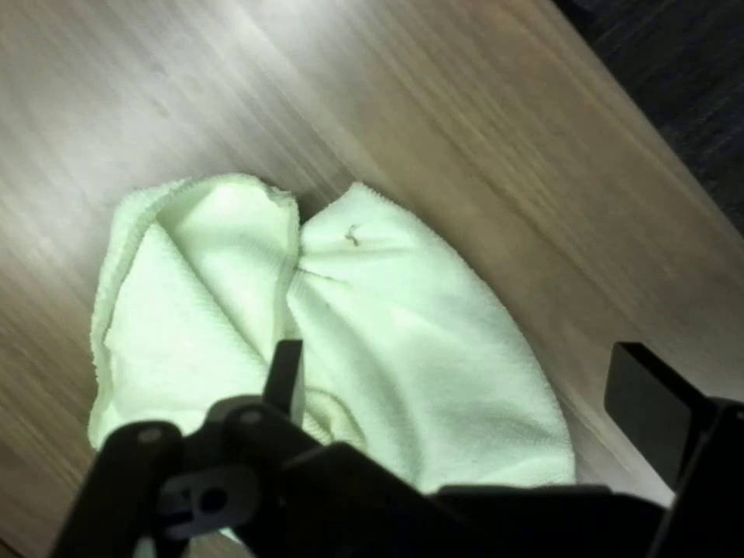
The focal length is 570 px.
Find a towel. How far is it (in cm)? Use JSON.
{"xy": [225, 281], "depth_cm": 25.2}
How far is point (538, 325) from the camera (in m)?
0.282
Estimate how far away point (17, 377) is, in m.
0.313
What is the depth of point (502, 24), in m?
0.259
